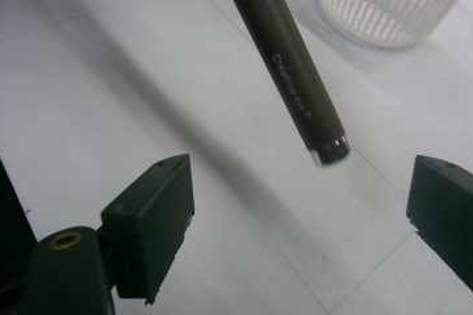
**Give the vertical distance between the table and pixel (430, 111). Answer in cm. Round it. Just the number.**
0

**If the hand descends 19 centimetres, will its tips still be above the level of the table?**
No

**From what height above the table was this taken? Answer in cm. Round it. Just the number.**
18

